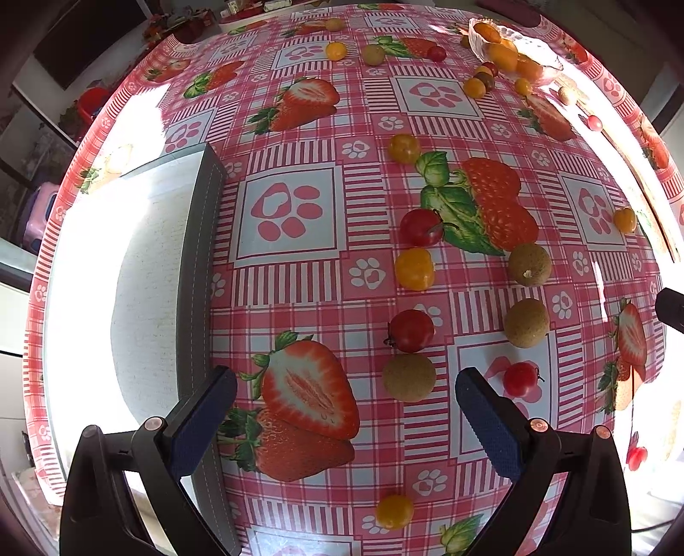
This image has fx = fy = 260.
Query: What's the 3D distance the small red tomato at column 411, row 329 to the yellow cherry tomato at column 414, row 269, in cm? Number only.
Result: 3.0
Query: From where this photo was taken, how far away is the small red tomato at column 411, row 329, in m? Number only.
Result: 0.121
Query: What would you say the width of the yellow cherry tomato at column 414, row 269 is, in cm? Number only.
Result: 2.0
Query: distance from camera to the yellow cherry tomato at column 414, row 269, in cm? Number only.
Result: 12.7
